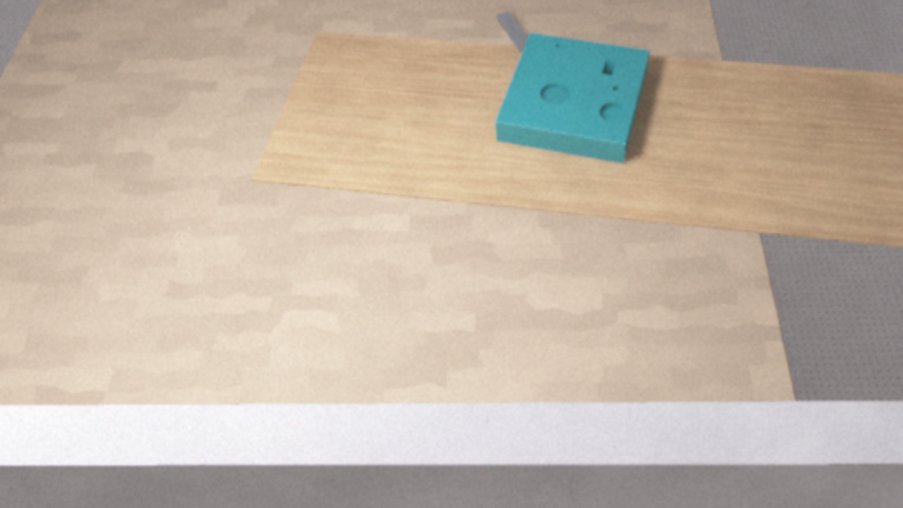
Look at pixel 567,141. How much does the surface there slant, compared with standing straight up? 1°
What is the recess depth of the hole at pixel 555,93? 6 mm
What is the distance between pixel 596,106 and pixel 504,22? 185 mm
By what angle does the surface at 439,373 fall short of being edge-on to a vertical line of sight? 90°
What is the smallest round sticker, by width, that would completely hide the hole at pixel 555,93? 30 mm
